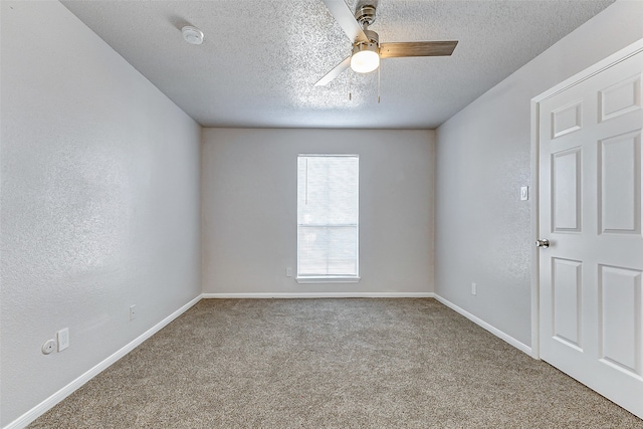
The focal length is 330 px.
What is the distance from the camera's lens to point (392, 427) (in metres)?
1.67

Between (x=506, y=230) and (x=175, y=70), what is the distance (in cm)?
320

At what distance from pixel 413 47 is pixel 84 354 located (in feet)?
9.20

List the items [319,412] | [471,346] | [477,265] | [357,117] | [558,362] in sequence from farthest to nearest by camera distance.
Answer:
[357,117] → [477,265] → [471,346] → [558,362] → [319,412]

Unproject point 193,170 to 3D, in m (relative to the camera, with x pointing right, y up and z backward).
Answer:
(-1.63, 0.56, -4.14)

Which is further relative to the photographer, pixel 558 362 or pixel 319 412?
pixel 558 362

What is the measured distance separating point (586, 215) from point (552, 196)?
328mm

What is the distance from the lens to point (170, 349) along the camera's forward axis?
2684mm

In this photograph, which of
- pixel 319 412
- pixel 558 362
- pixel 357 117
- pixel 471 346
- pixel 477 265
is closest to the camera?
pixel 319 412

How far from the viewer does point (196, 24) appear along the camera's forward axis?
2.12 metres

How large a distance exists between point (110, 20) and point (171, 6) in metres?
0.47

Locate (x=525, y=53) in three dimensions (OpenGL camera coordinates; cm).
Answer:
(155, 122, -247)

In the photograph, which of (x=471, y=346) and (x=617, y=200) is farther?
(x=471, y=346)

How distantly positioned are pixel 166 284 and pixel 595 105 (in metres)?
3.80

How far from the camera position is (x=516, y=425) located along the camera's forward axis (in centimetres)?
169

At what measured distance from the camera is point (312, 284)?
452cm

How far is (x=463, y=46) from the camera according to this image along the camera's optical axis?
2.38m

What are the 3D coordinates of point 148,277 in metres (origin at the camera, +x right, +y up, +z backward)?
(-1.57, -0.57, -2.96)

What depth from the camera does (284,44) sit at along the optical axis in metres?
2.35

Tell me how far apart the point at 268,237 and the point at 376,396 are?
2865 mm

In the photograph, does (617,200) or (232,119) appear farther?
(232,119)

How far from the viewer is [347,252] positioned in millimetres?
4621

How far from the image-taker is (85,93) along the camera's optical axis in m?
2.13
